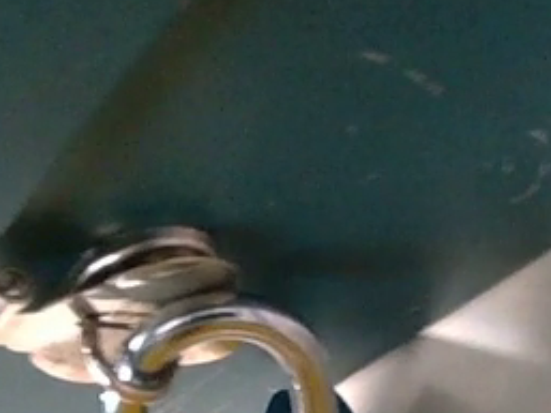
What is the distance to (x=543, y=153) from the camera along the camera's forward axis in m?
0.078

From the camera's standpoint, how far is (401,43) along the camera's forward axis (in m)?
0.063

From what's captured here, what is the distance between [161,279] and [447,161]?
0.028 meters

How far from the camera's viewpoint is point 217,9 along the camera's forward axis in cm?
5.7

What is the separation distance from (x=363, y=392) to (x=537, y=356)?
0.027 meters

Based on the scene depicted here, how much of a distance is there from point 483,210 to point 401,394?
1.28 inches

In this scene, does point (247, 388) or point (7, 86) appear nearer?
point (7, 86)

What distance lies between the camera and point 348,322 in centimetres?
9.9

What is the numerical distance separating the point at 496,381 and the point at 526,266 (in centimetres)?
1.4

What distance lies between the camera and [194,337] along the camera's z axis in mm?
76

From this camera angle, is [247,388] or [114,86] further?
[247,388]

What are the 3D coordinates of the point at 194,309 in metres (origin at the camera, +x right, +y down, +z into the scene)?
(-0.007, 0.009, 0.076)

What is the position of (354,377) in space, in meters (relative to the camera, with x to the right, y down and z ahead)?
(0.011, 0.023, 0.113)

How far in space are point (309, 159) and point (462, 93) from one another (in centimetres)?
1.4

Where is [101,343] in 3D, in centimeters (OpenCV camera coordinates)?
(-1.6, 1.3, 7.9)

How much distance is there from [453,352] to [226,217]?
39 mm

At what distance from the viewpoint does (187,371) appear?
0.338 feet

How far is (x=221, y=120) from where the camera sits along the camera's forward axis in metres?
0.066

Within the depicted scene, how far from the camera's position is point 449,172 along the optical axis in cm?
7.8

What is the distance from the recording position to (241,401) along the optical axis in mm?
116
